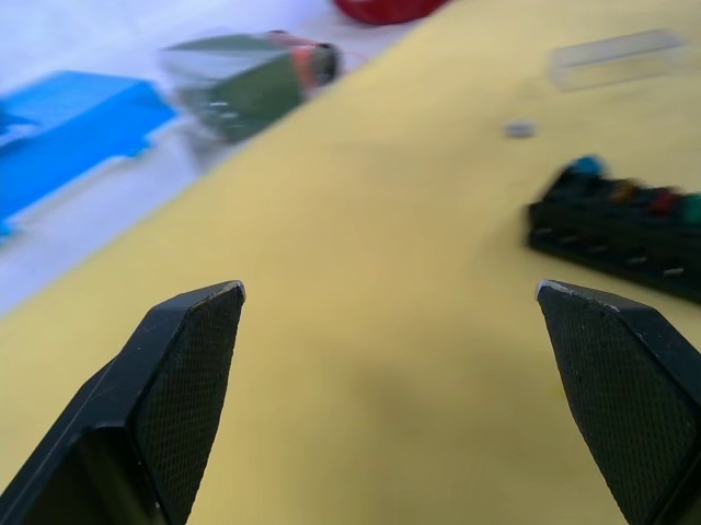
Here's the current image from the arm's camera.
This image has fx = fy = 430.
Question: Of point x=175, y=436 and point x=34, y=218, which is a longer way from the camera?
Answer: Point x=34, y=218

Question: What's the camera depth reading for point x=168, y=409?
Answer: 63 millimetres

Question: Point x=678, y=290 is how far from the camera?
Answer: 189 millimetres

Question: Could you estimate how far point x=137, y=458 is from the camera?
Answer: 57 millimetres

Question: does point x=103, y=117 sit further than 800 millimetres away from the lens
Reply YES or NO.
Answer: NO

Question: Please determine how far apart point x=175, y=436 and point x=640, y=389 are.
Answer: 71 millimetres

Question: Give me the range from the camera to point x=640, y=389.
Answer: 66 millimetres

